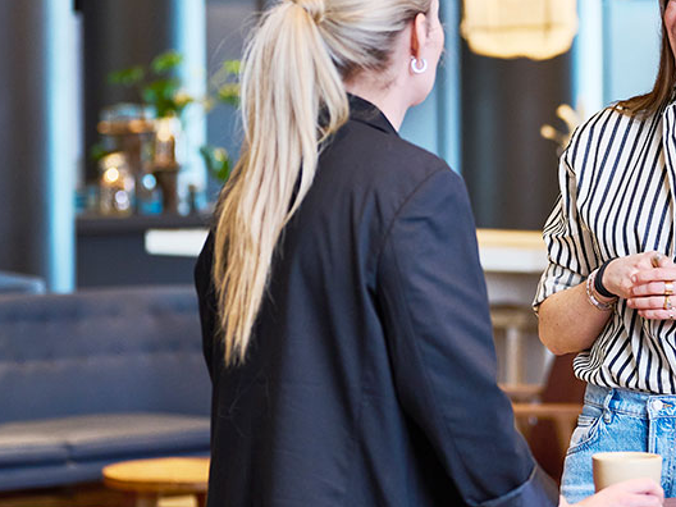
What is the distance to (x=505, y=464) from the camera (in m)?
2.04

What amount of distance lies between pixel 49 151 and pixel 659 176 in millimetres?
8201

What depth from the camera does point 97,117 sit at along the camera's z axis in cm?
1460

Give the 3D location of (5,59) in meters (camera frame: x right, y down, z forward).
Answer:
(-1.80, -1.06, 10.46)

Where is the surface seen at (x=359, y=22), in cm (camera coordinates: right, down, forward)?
(2, -25, 209)

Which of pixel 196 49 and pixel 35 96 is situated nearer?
pixel 35 96

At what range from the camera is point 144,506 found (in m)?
6.08

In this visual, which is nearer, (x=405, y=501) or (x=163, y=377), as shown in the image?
(x=405, y=501)

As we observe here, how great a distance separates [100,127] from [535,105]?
3178 mm

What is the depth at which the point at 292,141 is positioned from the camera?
2.05 meters

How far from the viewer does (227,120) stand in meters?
15.1

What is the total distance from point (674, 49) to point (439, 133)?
1357 centimetres

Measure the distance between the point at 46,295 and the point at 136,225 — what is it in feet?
16.3

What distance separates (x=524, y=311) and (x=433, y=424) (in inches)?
223

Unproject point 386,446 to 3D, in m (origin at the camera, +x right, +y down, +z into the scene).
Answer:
(0.05, 0.21, 2.02)

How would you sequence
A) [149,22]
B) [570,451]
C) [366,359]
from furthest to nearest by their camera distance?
1. [149,22]
2. [570,451]
3. [366,359]

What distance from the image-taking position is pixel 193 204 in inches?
493

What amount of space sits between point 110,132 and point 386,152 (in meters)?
10.3

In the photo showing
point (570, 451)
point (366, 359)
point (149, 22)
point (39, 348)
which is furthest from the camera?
point (149, 22)

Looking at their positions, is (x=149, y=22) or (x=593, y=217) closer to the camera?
(x=593, y=217)

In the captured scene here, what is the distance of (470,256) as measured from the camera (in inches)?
80.8

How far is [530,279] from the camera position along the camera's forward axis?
7880 mm

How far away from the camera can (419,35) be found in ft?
6.99
